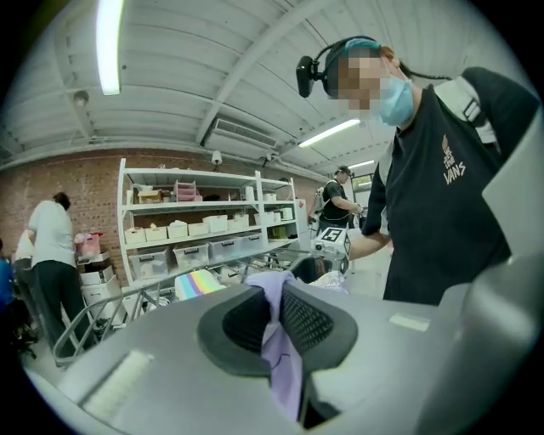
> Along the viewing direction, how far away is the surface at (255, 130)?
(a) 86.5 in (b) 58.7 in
(a)
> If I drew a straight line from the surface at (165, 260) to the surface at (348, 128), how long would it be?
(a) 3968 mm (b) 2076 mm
(a)
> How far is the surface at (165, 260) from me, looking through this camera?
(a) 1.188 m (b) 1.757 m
(a)
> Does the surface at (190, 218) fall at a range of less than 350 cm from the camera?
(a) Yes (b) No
(a)
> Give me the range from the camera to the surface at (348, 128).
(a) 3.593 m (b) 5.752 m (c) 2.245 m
(c)
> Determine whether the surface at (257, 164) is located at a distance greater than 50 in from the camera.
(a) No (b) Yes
(b)
